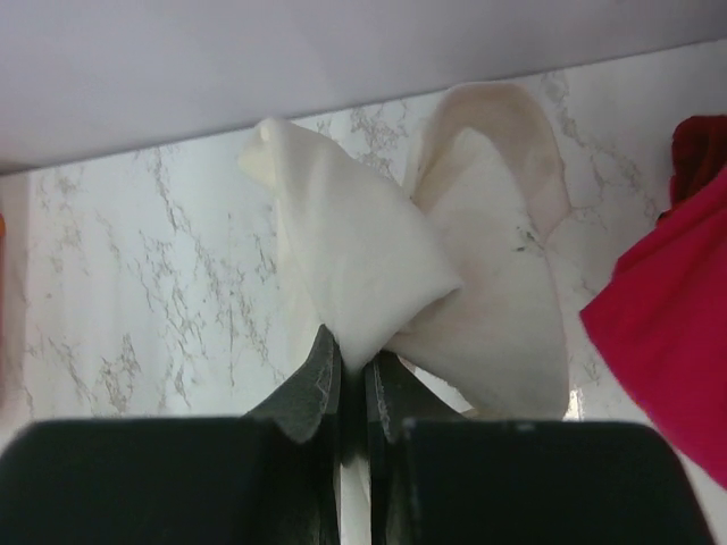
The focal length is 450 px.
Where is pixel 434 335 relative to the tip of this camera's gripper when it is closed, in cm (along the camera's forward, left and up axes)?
(-1.6, -2.4, 0.2)

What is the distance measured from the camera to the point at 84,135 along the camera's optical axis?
49.9 cm

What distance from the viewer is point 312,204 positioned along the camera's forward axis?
14.4 cm

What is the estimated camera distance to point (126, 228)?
530 millimetres

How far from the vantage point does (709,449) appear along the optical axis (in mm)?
160

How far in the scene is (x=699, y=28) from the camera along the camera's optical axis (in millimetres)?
308

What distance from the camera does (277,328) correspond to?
0.446 meters

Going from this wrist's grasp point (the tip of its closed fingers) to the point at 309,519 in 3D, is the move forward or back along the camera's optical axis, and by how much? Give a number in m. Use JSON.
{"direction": "back", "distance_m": 0.091}

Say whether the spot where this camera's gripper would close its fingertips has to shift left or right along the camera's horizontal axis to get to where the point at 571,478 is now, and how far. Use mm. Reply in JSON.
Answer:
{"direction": "right", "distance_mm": 17}

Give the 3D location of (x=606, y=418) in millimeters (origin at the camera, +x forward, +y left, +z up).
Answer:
(336, -187, -111)

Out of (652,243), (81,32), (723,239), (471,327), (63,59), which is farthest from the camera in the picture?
(63,59)

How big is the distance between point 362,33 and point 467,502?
0.335m

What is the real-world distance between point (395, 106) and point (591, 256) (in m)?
0.214

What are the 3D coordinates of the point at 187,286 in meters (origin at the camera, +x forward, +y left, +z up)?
(0.492, 0.192, -0.015)

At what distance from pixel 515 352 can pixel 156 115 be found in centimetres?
43.8

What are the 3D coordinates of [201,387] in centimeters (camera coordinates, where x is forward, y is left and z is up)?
(48.0, 17.3, -12.4)

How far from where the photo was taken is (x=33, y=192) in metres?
0.597

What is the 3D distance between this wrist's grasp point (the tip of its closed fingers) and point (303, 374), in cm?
5.0

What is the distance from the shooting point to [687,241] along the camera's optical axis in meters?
0.174

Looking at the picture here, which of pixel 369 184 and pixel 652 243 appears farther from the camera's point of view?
pixel 652 243

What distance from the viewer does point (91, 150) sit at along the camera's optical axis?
542mm

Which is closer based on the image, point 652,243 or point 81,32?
point 652,243

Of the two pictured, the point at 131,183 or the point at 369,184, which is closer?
the point at 369,184

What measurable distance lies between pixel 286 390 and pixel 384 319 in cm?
3.8

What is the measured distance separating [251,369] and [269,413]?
1.304 feet

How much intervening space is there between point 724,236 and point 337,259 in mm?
145

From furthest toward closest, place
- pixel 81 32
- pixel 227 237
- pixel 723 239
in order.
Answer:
pixel 227 237
pixel 81 32
pixel 723 239
